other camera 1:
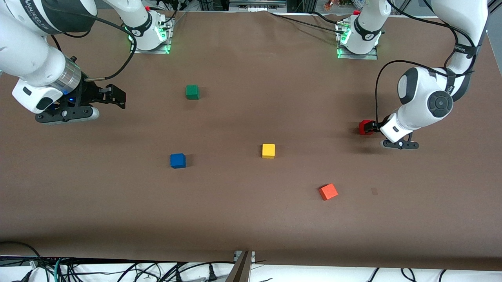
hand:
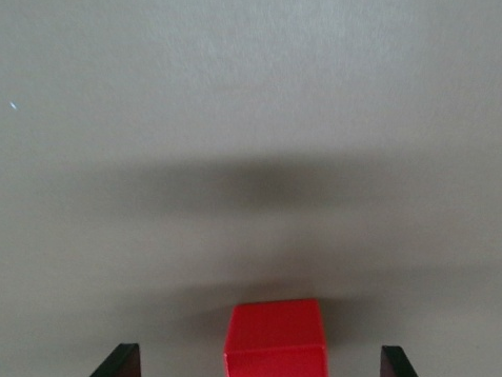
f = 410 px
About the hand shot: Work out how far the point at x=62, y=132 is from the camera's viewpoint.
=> Depth: 21.7 cm.
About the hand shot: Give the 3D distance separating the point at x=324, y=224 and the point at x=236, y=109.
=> I get 7.6 cm.
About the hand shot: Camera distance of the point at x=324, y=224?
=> Depth: 21.9 cm.
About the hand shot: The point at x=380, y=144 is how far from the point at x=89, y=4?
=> It comes to 15.7 cm.
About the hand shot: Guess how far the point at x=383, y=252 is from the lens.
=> 22.0 cm, roughly.
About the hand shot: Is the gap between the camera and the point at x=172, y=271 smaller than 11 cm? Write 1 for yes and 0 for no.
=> 0
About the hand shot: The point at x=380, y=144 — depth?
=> That's 20.8 cm.
